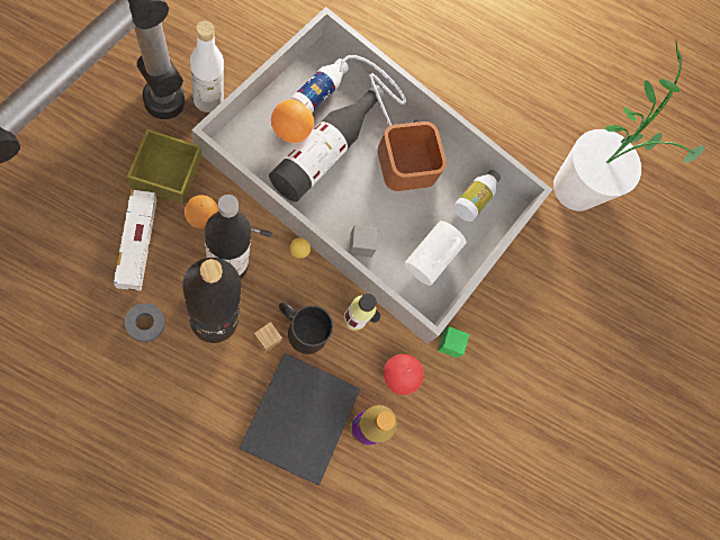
What's the additional depth of the spot at (703, 251) compared with the mug seen at (435, 252) in feet? Number only.
0.7
Could you check which is nearer to the camera, the spot at (226, 119) or the spot at (29, 397)?
spot at (29, 397)
What depth does the camera see the bottle seen at (206, 70) at in feet? Number only.
4.1
